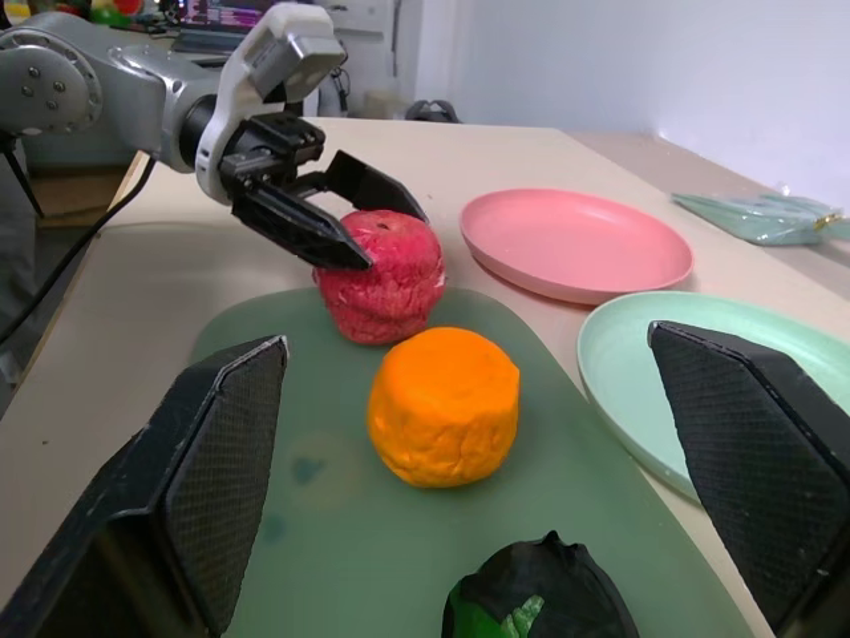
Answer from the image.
How wide do my fingers need to spread to hold the orange toy food? No need to be exact.

A gripper closing on the orange toy food needs an opening of about 6 cm.

